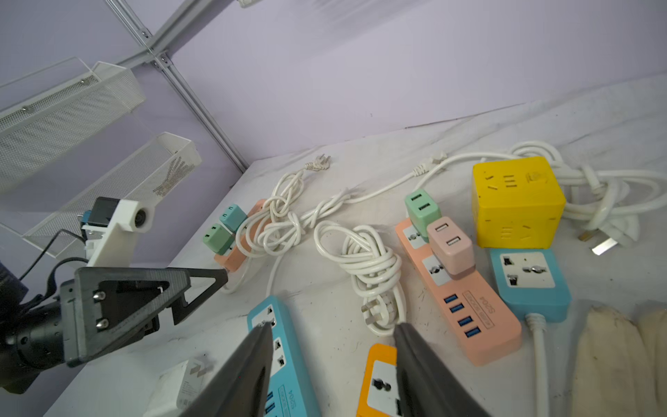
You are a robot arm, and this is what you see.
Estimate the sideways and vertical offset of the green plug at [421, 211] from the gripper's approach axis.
3.9 inches to the right; 1.3 inches down
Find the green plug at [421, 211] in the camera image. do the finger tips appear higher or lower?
lower
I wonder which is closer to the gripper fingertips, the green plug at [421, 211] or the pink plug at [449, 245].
the pink plug
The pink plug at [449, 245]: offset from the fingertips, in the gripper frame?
4.3 inches to the right; 1.6 inches down; 4.5 inches forward
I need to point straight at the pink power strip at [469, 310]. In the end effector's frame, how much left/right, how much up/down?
5.0 inches to the right; 3.5 inches down
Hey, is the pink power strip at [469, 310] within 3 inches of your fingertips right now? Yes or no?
no
